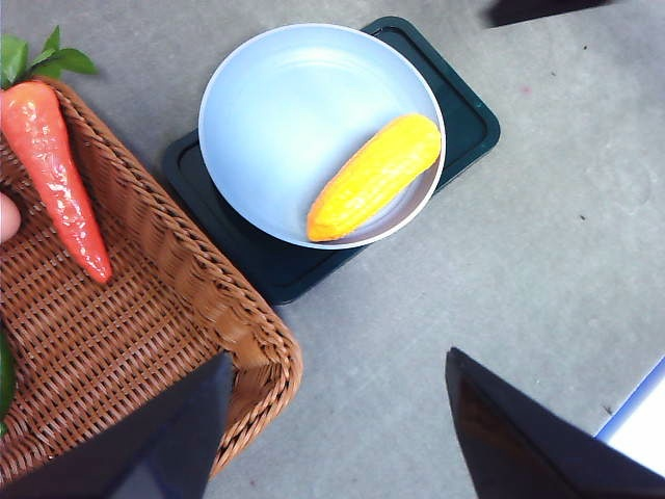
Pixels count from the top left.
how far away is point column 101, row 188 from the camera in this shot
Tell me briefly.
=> Roughly 0.358 m from the viewpoint.
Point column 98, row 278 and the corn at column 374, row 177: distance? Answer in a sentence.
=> It comes to 0.214 m.
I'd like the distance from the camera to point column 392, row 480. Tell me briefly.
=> Roughly 0.347 m.
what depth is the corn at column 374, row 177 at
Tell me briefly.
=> 0.355 m from the camera.
